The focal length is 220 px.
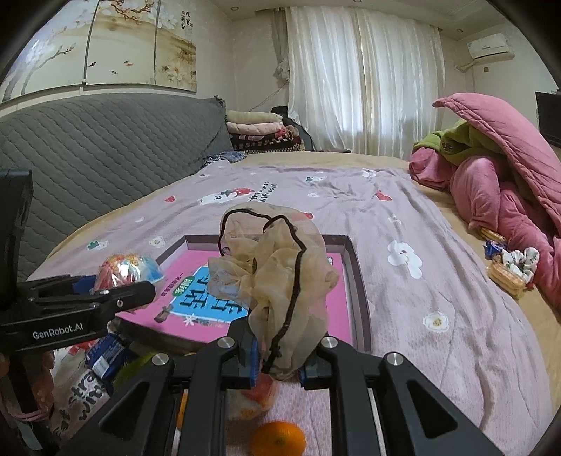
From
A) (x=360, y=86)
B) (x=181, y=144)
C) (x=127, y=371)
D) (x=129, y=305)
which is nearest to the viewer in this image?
(x=129, y=305)

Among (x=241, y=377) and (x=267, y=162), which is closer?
(x=241, y=377)

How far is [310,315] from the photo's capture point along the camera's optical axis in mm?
78

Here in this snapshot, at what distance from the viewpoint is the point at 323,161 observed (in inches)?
44.39

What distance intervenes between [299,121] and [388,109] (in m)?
1.170

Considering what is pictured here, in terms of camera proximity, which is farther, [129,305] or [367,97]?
[367,97]

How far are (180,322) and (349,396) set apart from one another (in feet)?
0.755

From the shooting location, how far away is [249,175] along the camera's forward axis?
0.855m

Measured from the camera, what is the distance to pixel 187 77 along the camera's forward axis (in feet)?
4.299

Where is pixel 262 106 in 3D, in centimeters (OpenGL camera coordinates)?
(-20.3, 179.5, -235.1)

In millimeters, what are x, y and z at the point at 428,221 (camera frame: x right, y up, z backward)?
(343, 55, -404)

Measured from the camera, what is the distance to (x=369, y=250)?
34.6cm

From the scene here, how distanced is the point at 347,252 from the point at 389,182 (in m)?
0.517

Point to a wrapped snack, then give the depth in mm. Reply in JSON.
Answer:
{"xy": [249, 400], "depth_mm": 116}

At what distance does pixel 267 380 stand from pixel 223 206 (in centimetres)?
51.3

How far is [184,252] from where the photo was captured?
1.262ft

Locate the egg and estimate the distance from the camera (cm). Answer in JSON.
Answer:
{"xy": [128, 270], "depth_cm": 14.6}

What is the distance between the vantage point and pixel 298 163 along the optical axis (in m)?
1.059

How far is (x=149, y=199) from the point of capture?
0.738m

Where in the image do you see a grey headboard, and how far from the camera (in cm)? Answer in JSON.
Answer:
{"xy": [105, 147], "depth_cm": 61.2}
